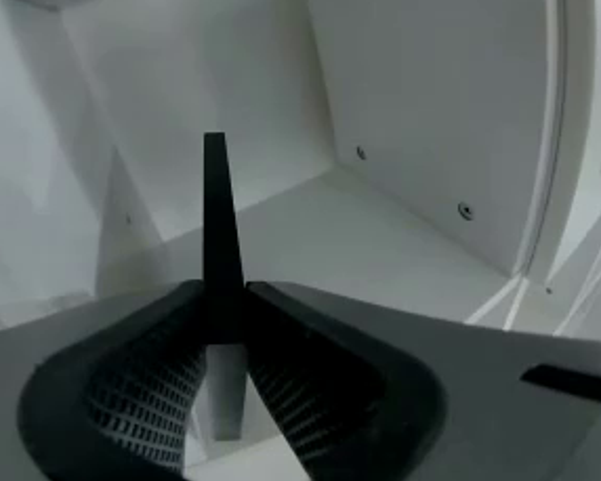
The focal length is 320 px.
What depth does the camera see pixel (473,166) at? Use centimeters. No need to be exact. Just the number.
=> 20
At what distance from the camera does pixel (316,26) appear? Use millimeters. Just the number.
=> 249
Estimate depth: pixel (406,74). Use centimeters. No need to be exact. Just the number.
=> 20
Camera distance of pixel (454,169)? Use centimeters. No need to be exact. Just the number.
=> 22
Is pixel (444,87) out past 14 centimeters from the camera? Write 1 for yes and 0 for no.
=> 1
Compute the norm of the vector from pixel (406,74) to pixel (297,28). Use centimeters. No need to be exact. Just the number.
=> 14
